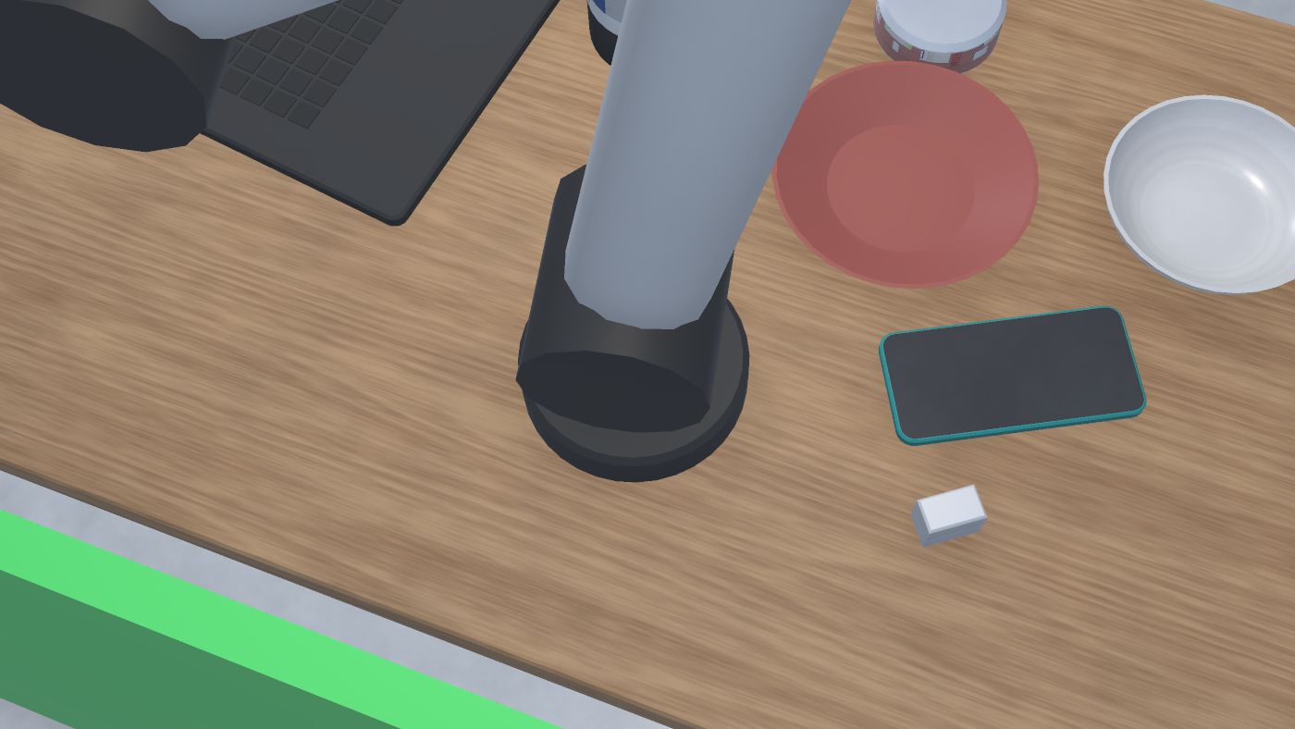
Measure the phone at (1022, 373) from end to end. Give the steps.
Physical size ≈ 15.2 cm
Edges: (887, 391), (1134, 359)
Size in the image = √((1134 - 887)² + (391 - 359)²) = 249 px
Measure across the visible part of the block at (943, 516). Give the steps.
Physical size ≈ 4.0 cm
Edges: (914, 525), (982, 506)
Size in the image = √((982 - 914)² + (525 - 506)²) = 71 px
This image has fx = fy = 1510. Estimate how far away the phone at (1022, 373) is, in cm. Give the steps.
Depth = focal length · physical size / size in the image = 1510 · 15.2 / 249 = 92.2 cm
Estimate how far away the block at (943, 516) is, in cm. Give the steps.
Depth = focal length · physical size / size in the image = 1510 · 4.0 / 71 = 85.1 cm
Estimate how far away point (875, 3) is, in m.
1.040
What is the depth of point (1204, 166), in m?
0.977
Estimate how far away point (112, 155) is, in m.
1.002
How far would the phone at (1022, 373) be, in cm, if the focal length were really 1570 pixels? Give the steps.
Depth = focal length · physical size / size in the image = 1570 · 15.2 / 249 = 95.8 cm
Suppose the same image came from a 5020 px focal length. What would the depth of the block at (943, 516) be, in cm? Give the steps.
Depth = focal length · physical size / size in the image = 5020 · 4.0 / 71 = 282.8 cm
